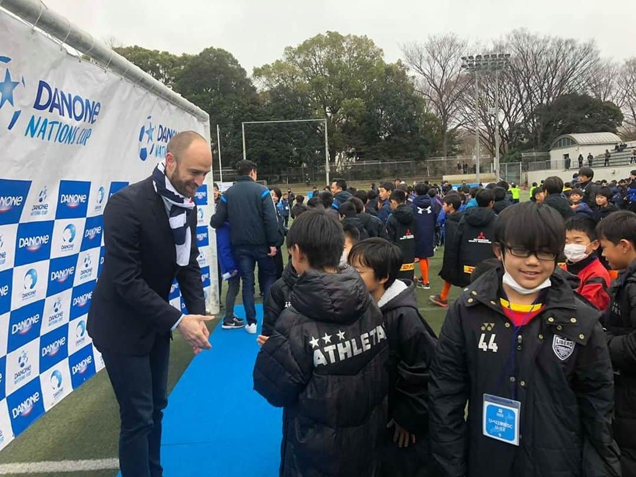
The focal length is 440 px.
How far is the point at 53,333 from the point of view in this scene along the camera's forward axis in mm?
2648

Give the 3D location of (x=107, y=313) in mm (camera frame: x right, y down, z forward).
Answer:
(-1032, 368, 2158)

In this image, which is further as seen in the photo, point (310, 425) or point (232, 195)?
point (232, 195)

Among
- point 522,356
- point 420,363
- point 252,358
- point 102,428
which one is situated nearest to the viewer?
point 522,356

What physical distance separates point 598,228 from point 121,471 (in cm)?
289

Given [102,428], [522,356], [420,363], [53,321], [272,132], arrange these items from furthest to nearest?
1. [272,132]
2. [102,428]
3. [53,321]
4. [420,363]
5. [522,356]

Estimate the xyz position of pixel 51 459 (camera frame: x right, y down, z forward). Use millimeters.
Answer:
(-1742, 1445, 2877)

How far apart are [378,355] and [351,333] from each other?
0.21m

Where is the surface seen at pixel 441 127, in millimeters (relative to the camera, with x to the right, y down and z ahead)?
(12048, -10789, 42781)

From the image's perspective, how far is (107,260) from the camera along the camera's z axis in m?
2.07

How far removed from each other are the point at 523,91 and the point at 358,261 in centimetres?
4677

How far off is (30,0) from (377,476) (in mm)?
2736

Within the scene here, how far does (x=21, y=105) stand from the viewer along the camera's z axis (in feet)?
7.26

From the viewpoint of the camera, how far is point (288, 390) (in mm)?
1686

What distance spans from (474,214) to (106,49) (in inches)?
164

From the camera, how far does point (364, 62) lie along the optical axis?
4078cm

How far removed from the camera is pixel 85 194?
2.91 m

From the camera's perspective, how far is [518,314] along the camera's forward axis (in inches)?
63.7

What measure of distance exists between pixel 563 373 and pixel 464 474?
1.81ft

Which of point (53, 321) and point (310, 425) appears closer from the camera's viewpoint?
point (310, 425)

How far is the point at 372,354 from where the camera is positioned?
1.79 meters

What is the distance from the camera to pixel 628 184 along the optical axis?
41.9 feet

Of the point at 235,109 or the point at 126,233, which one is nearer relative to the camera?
the point at 126,233
